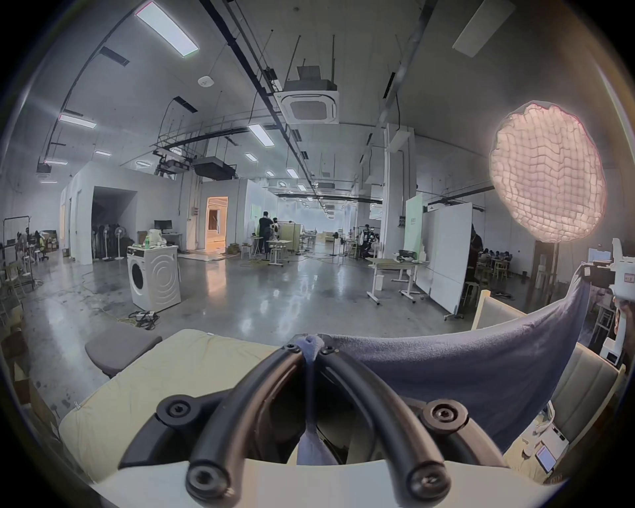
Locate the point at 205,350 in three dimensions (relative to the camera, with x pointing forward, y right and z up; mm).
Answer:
(833, -621, -530)

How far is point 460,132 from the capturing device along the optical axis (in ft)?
13.579

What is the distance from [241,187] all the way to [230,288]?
4.785 metres

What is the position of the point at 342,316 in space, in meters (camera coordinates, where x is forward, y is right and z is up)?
(2.549, 0.343, -0.872)

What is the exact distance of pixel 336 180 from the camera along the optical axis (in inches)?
291.70

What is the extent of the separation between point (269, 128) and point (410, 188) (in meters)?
4.701

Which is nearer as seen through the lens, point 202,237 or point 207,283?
point 207,283

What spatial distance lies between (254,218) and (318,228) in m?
2.561

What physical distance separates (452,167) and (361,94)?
4588 mm

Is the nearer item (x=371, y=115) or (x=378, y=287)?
(x=378, y=287)

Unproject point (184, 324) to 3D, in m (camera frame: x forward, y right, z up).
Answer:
(1.771, -1.587, -0.829)

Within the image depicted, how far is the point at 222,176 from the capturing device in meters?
6.296

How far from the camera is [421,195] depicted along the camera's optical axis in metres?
3.561

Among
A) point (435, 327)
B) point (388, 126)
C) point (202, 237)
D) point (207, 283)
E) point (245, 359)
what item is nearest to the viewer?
point (245, 359)

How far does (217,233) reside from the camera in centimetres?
688.6

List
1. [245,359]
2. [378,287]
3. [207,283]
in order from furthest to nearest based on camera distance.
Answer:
[378,287], [207,283], [245,359]

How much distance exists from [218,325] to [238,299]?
0.914 meters

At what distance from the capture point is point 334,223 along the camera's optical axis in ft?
23.497

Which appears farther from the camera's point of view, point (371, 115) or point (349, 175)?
point (349, 175)

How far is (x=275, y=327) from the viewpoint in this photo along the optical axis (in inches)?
83.55

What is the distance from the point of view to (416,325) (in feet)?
7.351

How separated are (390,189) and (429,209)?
79.84 inches

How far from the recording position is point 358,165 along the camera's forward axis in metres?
6.977
